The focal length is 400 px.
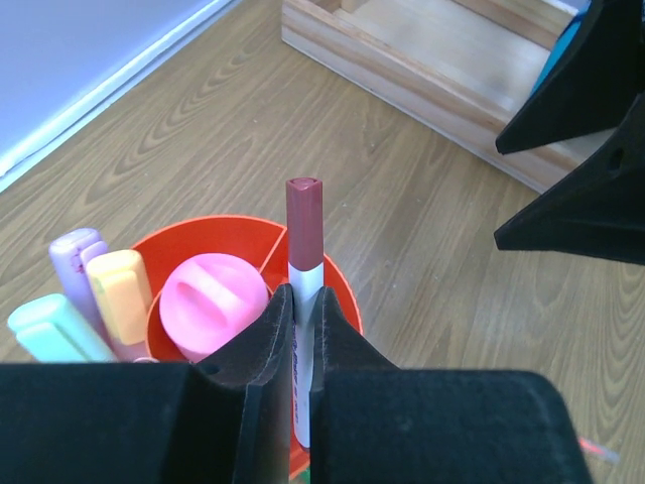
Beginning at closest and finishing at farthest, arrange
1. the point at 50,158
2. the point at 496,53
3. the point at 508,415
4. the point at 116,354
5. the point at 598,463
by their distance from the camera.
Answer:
the point at 508,415, the point at 116,354, the point at 598,463, the point at 50,158, the point at 496,53

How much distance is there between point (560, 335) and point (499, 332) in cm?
5.5

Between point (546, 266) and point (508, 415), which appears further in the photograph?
point (546, 266)

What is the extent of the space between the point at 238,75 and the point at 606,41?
1.108ft

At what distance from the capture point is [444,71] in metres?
0.459

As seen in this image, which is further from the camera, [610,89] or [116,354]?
[610,89]

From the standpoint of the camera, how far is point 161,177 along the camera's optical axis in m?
0.355

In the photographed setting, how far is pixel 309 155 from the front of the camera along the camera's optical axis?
0.385 metres

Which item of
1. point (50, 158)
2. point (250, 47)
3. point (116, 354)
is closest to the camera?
point (116, 354)

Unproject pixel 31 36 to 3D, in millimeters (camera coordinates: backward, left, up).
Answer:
(-328, 246, 176)

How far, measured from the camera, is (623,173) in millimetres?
154

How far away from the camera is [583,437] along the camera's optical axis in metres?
0.293

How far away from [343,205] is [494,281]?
0.150m

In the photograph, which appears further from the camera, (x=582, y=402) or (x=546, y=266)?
(x=546, y=266)

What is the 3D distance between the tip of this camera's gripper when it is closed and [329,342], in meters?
0.058

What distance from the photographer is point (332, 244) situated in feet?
1.125

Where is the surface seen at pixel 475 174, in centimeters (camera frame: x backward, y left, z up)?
(-39.8, -15.2, 7.3)

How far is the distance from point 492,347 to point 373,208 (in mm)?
155

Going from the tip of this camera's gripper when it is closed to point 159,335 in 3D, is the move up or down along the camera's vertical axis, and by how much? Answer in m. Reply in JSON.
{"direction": "down", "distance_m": 0.022}

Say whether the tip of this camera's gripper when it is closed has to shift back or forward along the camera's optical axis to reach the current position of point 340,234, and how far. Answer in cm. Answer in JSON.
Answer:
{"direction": "forward", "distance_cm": 20.0}

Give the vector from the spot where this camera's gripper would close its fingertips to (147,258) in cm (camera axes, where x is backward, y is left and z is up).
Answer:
(-8.5, 9.9, 1.2)

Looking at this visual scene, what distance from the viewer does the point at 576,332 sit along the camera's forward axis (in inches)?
13.05

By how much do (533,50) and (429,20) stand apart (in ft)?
0.450

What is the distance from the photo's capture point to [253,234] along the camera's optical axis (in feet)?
0.800

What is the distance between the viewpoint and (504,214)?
0.379 m

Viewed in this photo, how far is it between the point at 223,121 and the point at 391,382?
0.400 metres

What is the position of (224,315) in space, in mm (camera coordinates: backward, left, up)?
(-144, 37, -25)
